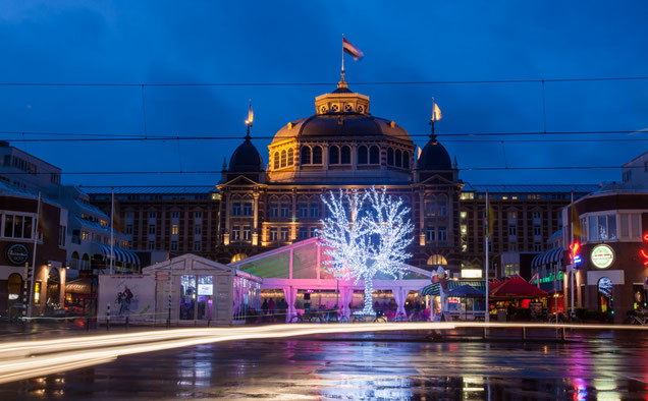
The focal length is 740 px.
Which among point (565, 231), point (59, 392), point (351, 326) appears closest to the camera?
point (59, 392)

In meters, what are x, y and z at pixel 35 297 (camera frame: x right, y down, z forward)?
(-21.87, 7.37, 55.84)

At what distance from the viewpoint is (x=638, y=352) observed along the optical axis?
79.1 ft

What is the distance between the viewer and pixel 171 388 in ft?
47.3

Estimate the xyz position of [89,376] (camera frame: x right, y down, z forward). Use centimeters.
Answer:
(-512, 383, 1608)

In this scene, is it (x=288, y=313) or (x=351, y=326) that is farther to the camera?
(x=288, y=313)

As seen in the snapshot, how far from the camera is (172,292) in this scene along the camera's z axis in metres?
42.5

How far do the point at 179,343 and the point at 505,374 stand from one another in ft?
41.7

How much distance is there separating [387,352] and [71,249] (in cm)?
6021

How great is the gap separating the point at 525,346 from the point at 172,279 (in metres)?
22.3

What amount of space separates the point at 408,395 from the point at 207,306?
29976 mm

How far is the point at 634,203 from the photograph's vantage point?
50531mm

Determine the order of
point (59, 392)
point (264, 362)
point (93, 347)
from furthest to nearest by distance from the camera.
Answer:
point (93, 347) > point (264, 362) > point (59, 392)

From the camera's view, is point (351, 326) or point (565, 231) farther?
point (565, 231)

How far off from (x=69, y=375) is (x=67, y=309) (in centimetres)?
4749

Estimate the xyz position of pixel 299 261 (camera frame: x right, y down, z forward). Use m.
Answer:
(-1.89, 4.59, 55.81)

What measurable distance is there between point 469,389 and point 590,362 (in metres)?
7.42

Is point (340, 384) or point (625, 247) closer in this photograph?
point (340, 384)

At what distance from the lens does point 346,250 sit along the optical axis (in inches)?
2079

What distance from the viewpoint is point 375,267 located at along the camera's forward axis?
5253 cm

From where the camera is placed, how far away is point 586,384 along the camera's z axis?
15.4 meters

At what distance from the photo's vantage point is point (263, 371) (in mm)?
17406

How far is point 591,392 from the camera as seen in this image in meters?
14.2
